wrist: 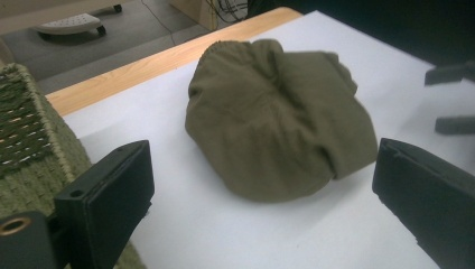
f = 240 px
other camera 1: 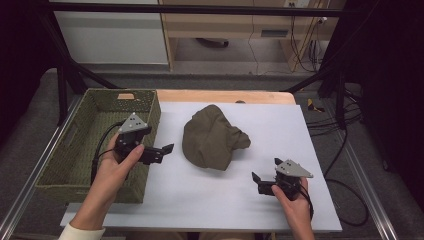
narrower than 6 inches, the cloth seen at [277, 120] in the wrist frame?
no
